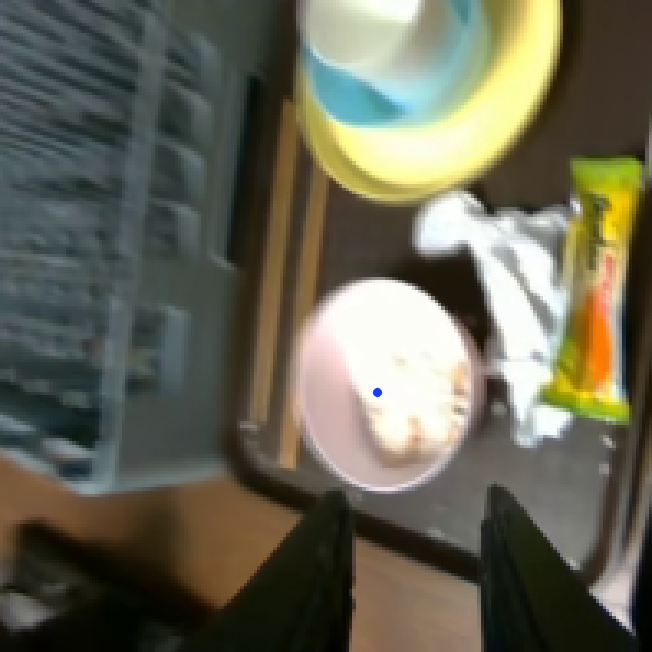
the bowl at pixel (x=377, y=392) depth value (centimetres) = 38
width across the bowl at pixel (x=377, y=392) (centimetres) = 12
